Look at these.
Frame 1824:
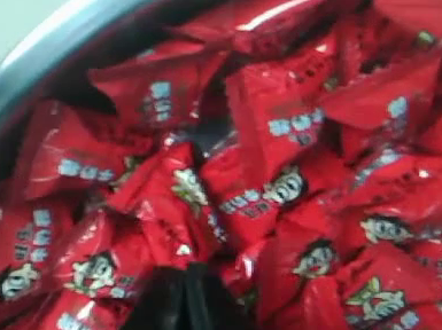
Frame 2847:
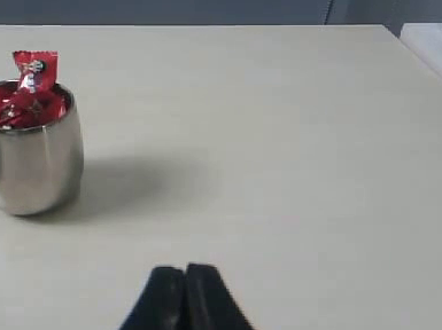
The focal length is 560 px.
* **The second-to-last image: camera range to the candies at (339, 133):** 14.1 cm.
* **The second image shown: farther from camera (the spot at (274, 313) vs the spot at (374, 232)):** The spot at (374, 232).
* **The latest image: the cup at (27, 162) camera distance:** 34.3 cm.
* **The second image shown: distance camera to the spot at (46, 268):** 34.7 cm.
